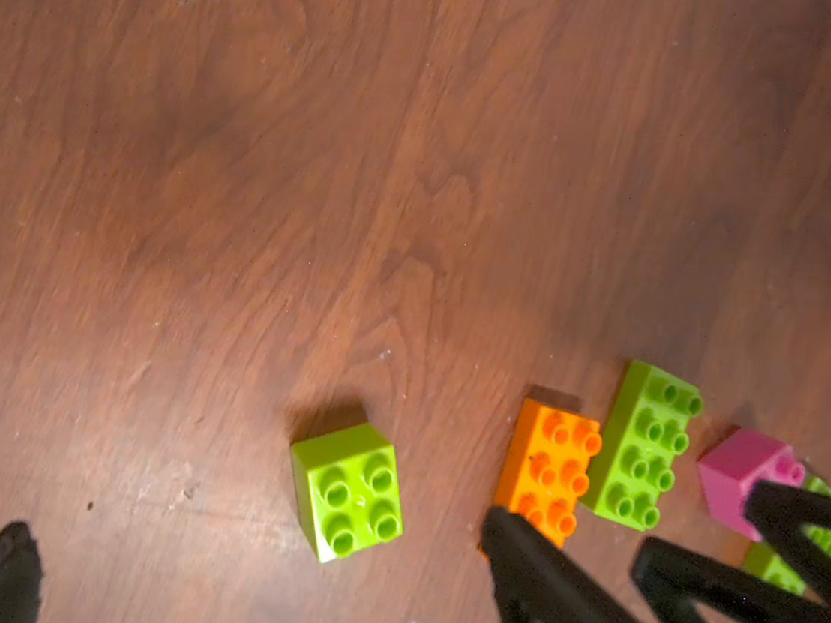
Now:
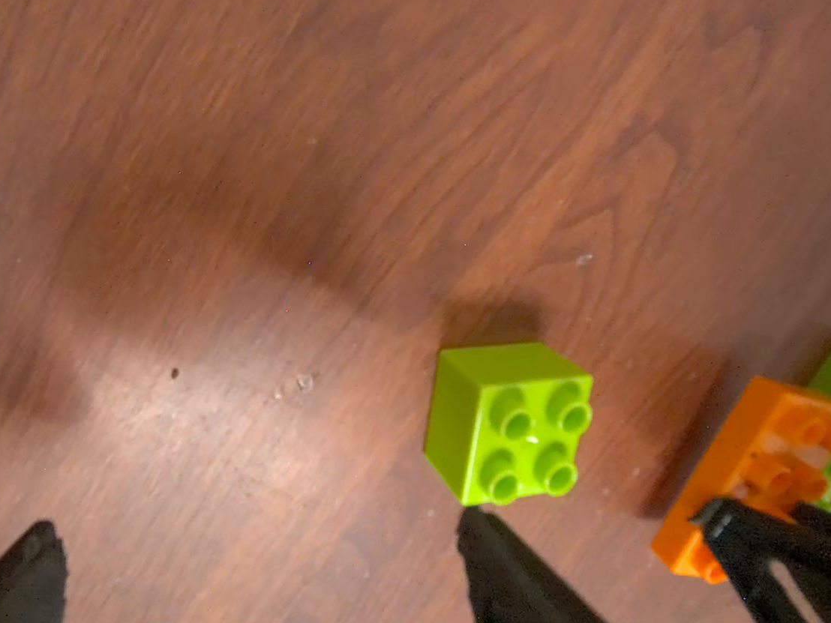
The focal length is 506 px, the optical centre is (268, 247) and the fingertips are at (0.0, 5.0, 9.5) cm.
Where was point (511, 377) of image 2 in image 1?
[331, 459]
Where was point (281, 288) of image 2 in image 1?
[157, 427]
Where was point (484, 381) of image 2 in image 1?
[310, 466]
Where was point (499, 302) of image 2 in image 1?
[327, 399]
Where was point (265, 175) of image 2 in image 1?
[128, 353]
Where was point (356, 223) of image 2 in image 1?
[201, 370]
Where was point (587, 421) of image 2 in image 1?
[393, 480]
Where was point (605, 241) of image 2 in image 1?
[397, 338]
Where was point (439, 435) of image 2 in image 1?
[302, 511]
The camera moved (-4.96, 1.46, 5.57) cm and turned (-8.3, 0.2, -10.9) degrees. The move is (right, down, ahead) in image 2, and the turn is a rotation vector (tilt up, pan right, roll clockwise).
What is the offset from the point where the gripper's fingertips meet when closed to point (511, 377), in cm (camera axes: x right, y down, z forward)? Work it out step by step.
Same point in image 1: (331, 459)
Lens distortion: small
Without the rotation = (331, 459) rotated by (8.3, -0.2, 10.9) degrees = (294, 385)
Shift in x = 294 - 511 = -217 px
Pixels from centre = 294 - 268 = 26 px
Depth = (focal length * move right - pixels from centre * move ahead) / shift = (506 * (-4.96) - 26 * 5.57) / (-217) = (-2509.76 - 144.82) / (-217) = -2654.58 / (-217) = 12.2 cm
Right of the camera ≈ 5.9 cm
Down from the camera ≈ 3.0 cm
Offset = (right, down, depth) - fingertips = (5.9, 3.0, 12.2) - (0.0, 5.0, 9.5) = (5.9, -2.0, 2.7) cm
Would closing now pinch that exact spot? no
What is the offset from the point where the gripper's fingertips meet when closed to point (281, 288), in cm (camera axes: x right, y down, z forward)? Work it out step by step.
Same point in image 1: (157, 427)
Lens distortion: small
Without the rotation = (157, 427) rotated by (8.3, -0.2, 10.9) degrees = (135, 325)
Shift in x = 135 - 281 = -146 px
Pixels from centre = 135 - 268 = -133 px
Depth = (focal length * move right - pixels from centre * move ahead) / shift = (506 * (-4.96) - (-133) * 5.57) / (-146) = (-2509.76 - (-740.81)) / (-146) = -1768.95 / (-146) = 12.1 cm
Right of the camera = (x - centre x) * depth / focal length = (281 - 268) * 12.1 / 506 = 0.3 cm
Down from the camera = (y - centre y) * depth / focal length = (288 - 247) * 12.1 / 506 = 1.0 cm
Offset = (right, down, depth) - fingertips = (0.3, 1.0, 12.1) - (0.0, 5.0, 9.5) = (0.3, -4.0, 2.6) cm
Would closing now pinch that exact spot? no
